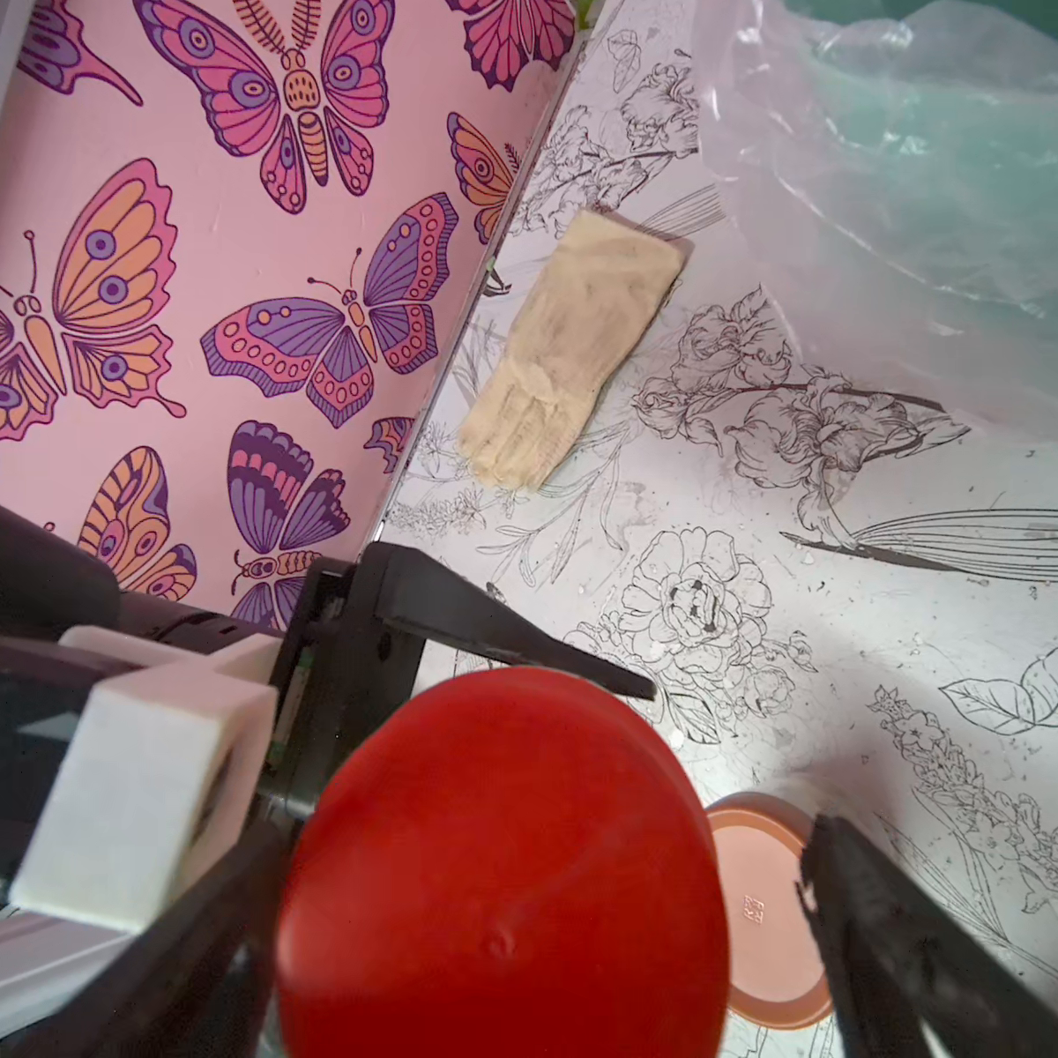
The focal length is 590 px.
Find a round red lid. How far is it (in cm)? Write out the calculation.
Position in the image: (504, 909)
Opposite edges: (293, 863), (715, 863)
Apparent span = 715 - 293 = 422 px
Actual span ≈ 6.1 cm
Distance = focal length × actual span / apparent span = 590 × 6.1 / 422 = 8.5 cm
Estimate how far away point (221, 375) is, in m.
0.571
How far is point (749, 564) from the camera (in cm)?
39.9
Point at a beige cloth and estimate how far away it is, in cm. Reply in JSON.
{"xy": [604, 280], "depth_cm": 51.2}
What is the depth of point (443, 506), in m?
0.605
